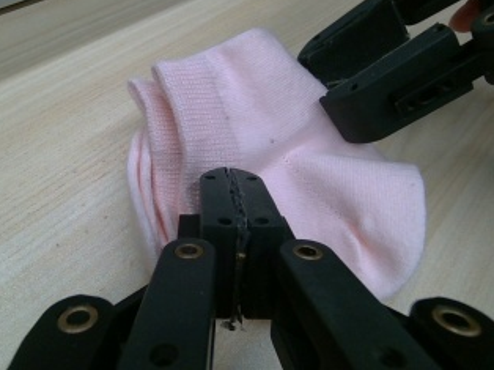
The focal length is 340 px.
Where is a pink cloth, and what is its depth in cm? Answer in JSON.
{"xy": [228, 106], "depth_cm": 10.9}
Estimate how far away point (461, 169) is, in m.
0.15
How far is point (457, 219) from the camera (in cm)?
13.7
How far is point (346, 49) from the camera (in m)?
0.14
